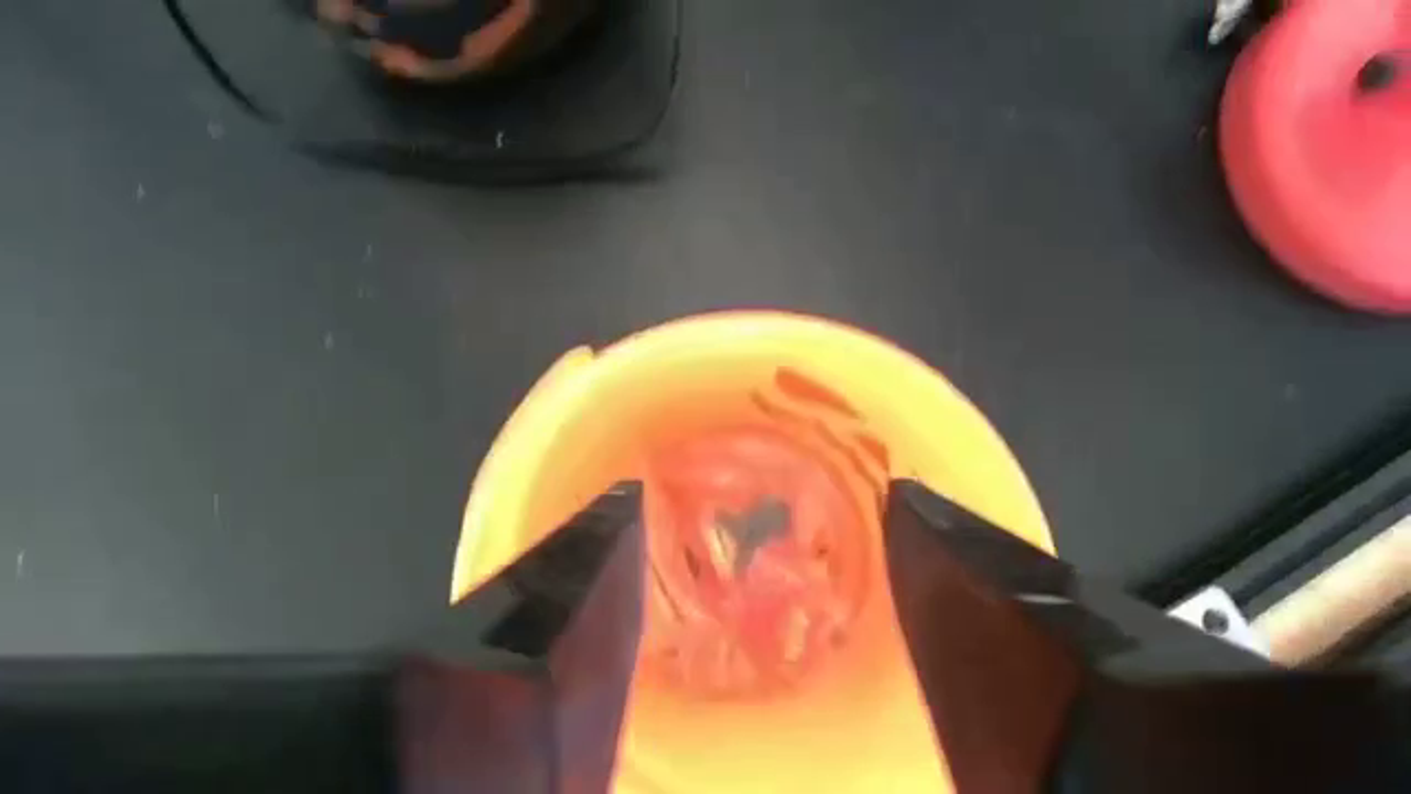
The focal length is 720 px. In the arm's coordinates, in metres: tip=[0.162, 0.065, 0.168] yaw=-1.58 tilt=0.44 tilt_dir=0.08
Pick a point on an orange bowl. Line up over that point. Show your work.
Orange bowl: at (750, 541)
Where the gripper would land: (748, 474)
Gap right in the picture ~ 0.001 m
Gap up in the picture ~ -0.025 m
Picture right, in the arm's axes = (cos(yaw), sin(yaw)) = (cos(-1.58), sin(-1.58)) = (-0.009, -1.000)
Picture up, in the arm's axes = (-sin(yaw), cos(yaw)) = (1.000, -0.009)
Move = gap right * picture right + gap up * picture up = 0.001 * (-0.009, -1.000) + (-0.025) * (1.000, -0.009) = (-0.025, -0.001) m
Target = tip + move = (0.162, 0.065) + (-0.025, -0.001) = (0.137, 0.064) m
Length of the move = sqrt((-0.025)**2 + (-0.001)**2) = 0.025 m
Already lined up (within 0.02 m)? 0.025 >= 0.02, so no
